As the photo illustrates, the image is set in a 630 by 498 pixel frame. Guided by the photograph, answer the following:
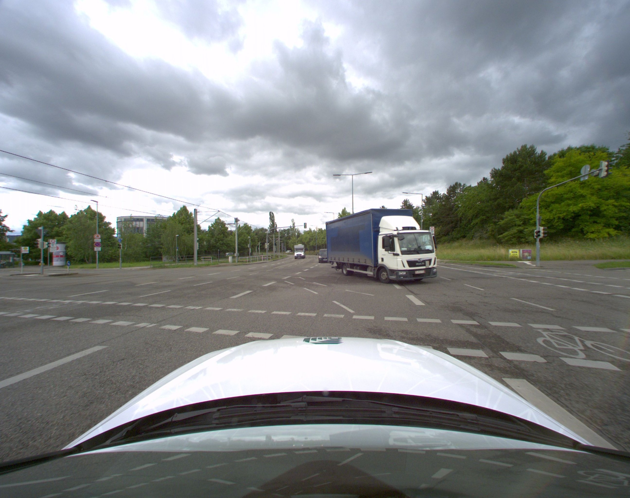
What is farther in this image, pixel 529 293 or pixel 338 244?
pixel 338 244

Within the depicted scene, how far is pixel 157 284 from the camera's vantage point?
1289cm

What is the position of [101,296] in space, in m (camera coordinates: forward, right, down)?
(9.53, -8.80, 1.95)

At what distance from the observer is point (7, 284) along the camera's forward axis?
1545 cm

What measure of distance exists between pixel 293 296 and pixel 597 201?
126 ft

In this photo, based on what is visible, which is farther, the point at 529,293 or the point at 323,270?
the point at 323,270

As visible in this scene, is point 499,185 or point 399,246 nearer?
point 399,246

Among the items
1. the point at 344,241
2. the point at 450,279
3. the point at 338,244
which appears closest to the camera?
the point at 450,279

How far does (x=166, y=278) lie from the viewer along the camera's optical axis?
1635 cm

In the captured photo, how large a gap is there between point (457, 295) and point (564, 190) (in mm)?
35355

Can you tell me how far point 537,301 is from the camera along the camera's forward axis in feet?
21.8

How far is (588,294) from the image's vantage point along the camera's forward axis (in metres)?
7.49

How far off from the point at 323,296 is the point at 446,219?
55191 millimetres

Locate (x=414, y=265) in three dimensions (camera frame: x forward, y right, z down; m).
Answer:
(11.03, 4.45, 0.82)

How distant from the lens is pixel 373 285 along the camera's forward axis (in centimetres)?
1056

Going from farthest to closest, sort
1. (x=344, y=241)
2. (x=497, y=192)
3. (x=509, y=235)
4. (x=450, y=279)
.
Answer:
(x=497, y=192) → (x=509, y=235) → (x=344, y=241) → (x=450, y=279)

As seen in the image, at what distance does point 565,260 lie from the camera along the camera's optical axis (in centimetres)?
2080

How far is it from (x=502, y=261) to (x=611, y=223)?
1790 cm

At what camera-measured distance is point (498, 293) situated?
795cm

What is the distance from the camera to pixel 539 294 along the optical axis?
7.63 m

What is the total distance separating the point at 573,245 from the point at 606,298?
27.4 meters

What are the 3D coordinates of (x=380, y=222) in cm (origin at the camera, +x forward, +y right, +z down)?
(1161, 302, -121)

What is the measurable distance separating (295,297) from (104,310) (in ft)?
18.4
